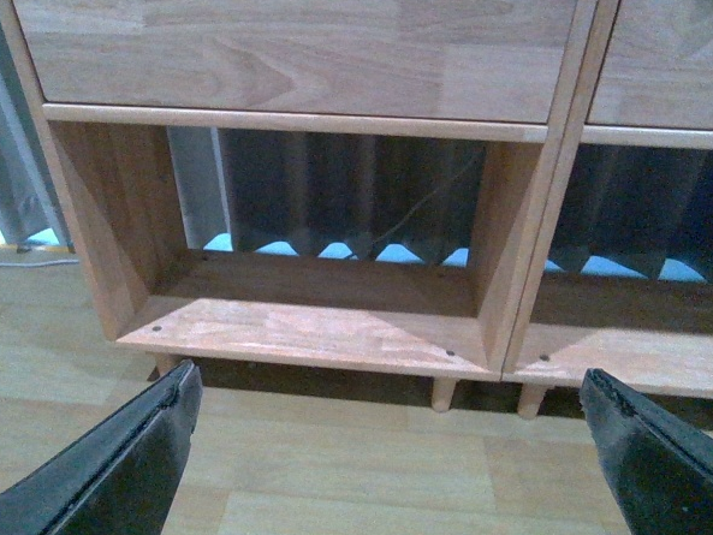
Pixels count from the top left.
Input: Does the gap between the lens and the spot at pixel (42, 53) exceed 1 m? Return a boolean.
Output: False
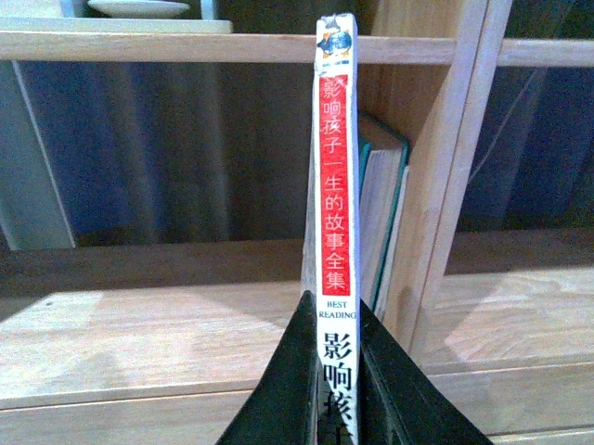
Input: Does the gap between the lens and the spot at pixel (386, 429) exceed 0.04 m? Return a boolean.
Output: True
